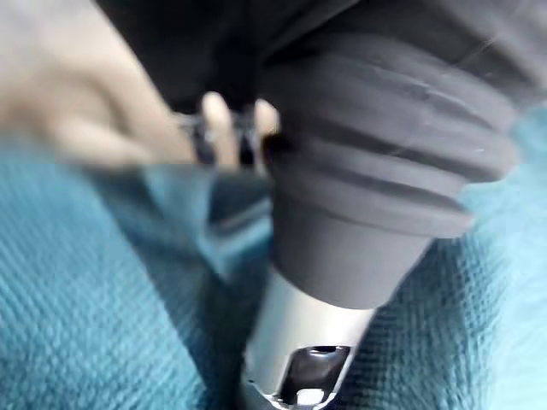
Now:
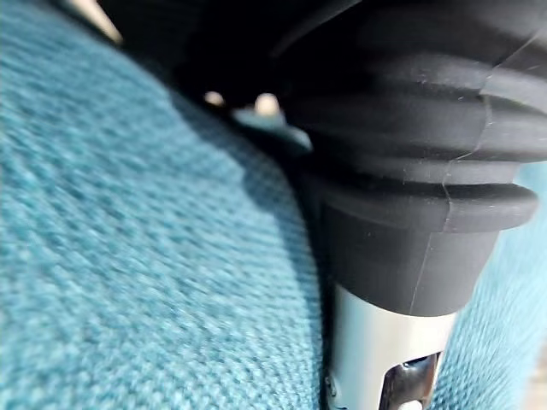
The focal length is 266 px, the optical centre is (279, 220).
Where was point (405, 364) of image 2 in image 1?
moved
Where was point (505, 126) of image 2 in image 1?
moved
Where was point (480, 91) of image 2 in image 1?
moved
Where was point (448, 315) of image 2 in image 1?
on the gripper
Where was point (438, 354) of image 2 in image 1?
on the gripper
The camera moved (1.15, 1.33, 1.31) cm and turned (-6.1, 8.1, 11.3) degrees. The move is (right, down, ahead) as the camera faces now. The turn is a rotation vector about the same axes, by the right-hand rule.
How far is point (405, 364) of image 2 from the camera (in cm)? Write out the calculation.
In image 1: it moved, so can't triangulate
Estimated depth ≈ 6.9 cm
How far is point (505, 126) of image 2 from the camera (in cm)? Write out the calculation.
In image 1: it moved, so can't triangulate
Estimated depth ≈ 5.4 cm
